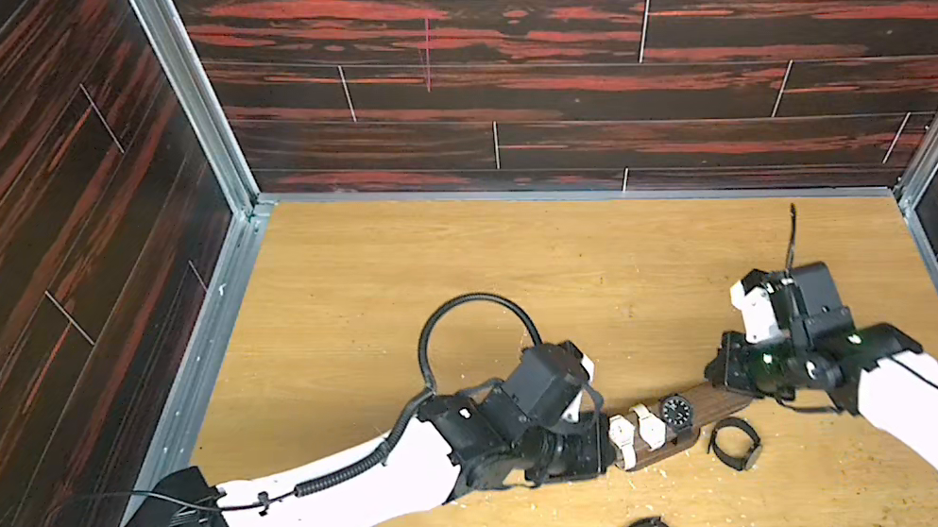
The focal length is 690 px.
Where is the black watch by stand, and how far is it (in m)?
(713, 445), 0.923 m
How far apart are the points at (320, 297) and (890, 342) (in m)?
0.814
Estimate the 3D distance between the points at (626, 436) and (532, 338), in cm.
18.5
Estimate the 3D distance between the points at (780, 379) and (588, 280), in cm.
43.5
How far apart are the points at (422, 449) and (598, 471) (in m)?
0.211
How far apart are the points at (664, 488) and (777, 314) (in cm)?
32.1
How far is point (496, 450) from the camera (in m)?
0.584
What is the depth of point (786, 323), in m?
0.696
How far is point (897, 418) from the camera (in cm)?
56.9
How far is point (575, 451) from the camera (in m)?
0.705
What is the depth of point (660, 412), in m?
0.870
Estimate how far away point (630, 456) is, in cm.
84.6
